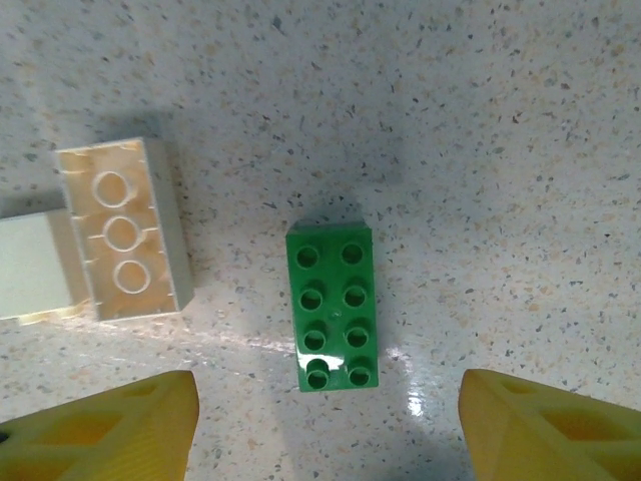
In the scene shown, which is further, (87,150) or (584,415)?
(87,150)

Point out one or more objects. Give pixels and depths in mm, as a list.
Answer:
- cream brick [123,239]: 141 mm
- green brick [335,306]: 147 mm
- speckled table [501,121]: 154 mm

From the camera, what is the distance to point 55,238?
14.7cm

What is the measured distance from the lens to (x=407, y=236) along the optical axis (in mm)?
162

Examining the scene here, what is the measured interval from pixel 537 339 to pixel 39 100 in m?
0.228

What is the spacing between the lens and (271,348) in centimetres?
17.1

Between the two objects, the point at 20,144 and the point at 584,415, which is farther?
the point at 20,144

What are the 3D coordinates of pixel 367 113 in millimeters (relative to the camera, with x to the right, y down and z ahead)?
(18, -51, 153)

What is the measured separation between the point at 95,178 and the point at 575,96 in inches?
7.18

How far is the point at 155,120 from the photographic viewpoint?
0.152 metres

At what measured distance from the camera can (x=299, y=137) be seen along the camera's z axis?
154 millimetres

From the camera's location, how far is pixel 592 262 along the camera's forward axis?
16.5 cm

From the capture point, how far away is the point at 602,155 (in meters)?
0.156

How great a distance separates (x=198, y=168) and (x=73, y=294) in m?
0.069

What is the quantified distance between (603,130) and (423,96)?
74mm

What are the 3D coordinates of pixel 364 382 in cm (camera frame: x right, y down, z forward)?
(1.6, 5.3, 15.0)

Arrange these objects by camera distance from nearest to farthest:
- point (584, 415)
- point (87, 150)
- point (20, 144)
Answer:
point (584, 415) < point (87, 150) < point (20, 144)

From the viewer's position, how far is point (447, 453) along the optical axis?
0.598 feet
